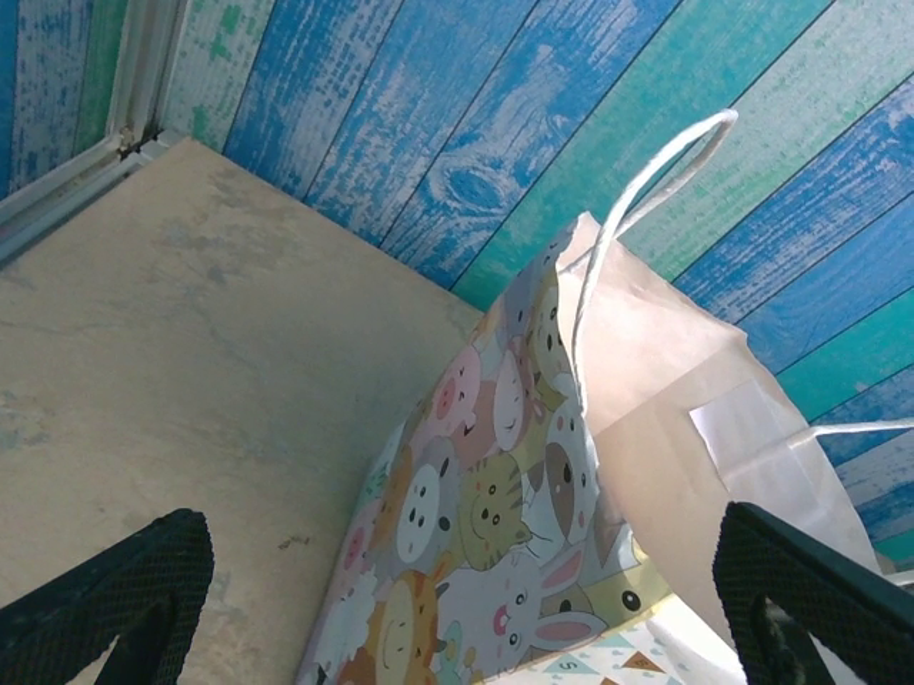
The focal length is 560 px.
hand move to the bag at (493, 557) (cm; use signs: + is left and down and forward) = -1.2, +9.8, +8.3
